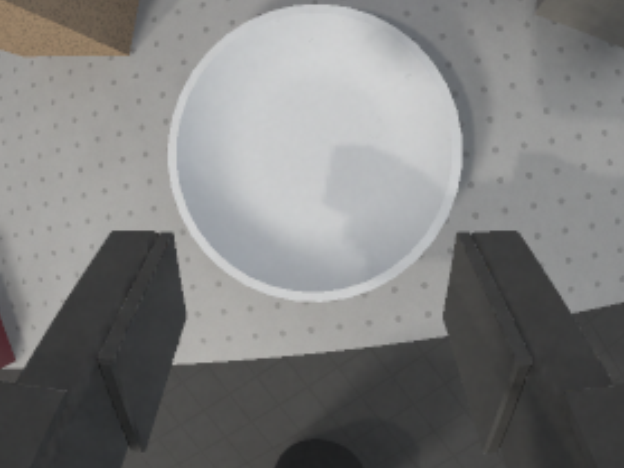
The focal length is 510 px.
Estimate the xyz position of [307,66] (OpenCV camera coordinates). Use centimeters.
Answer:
(-0.1, -5.6, 16.3)

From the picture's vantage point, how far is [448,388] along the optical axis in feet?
0.56

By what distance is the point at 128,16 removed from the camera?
17.1 centimetres

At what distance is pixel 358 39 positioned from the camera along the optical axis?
152mm

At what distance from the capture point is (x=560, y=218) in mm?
158

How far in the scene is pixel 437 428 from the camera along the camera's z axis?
0.17m

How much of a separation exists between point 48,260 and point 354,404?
136 millimetres

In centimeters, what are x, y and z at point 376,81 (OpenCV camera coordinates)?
(2.1, -4.9, 15.9)

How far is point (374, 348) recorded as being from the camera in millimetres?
174

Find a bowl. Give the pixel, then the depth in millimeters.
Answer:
(314,153), 166 millimeters

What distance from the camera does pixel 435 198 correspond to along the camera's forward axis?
150 millimetres

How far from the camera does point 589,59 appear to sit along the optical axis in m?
0.15
